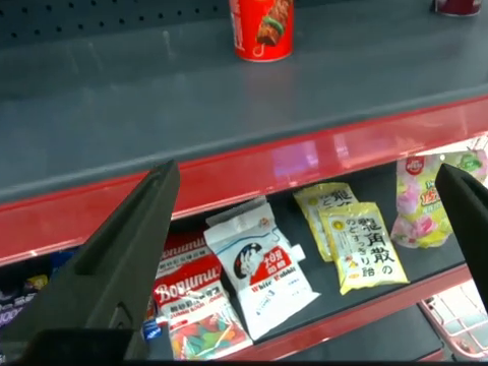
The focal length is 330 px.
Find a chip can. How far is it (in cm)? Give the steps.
Pixel: (261, 16)
Edges: (234, 31), (293, 31)
Apparent size = 293 - 234 = 59 px
Physical size: about 6.4 cm
Depth = focal length * physical size / apparent size = 330 * 6.4 / 59 = 35.8 cm
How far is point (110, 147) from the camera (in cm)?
25.9
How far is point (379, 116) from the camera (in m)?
0.284
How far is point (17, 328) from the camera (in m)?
0.064
